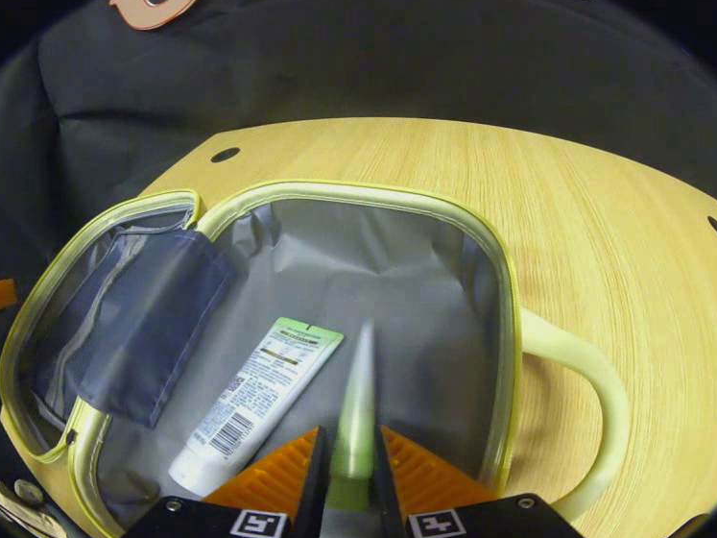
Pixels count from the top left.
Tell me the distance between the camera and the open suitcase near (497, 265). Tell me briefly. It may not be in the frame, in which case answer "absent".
The depth is 6.0 in.
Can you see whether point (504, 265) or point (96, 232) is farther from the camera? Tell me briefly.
Point (96, 232), it's more distant.
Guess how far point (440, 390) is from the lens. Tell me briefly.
Maybe 6.5 in.
